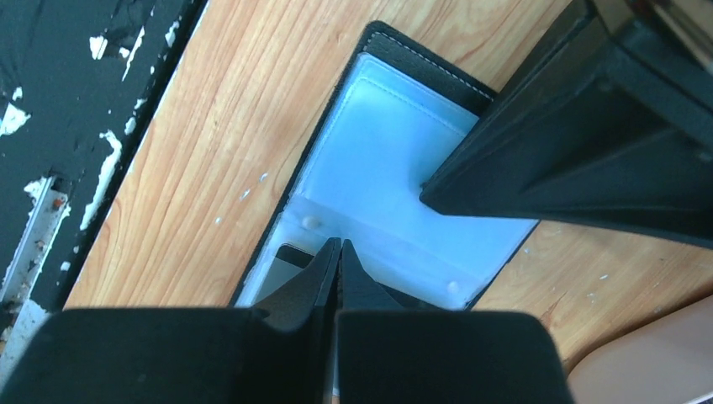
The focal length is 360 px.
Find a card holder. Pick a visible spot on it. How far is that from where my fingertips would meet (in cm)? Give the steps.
Where the fingertips would meet: pixel (338, 247), depth ≈ 14.9 cm
Card holder: pixel (407, 104), depth ≈ 13.9 cm
Forward = object depth - fingertip depth = 13.9 - 14.9 = -1.0 cm
Right of the fingertips ≈ 2.7 cm
Down from the fingertips ≈ -5.6 cm
Distance = √(forward² + right² + down²) = √((-1.0)² + 2.7² + (-5.6)²) = 6.3 cm
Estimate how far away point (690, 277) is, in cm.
17.9
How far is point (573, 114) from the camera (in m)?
0.092
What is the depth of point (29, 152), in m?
0.137
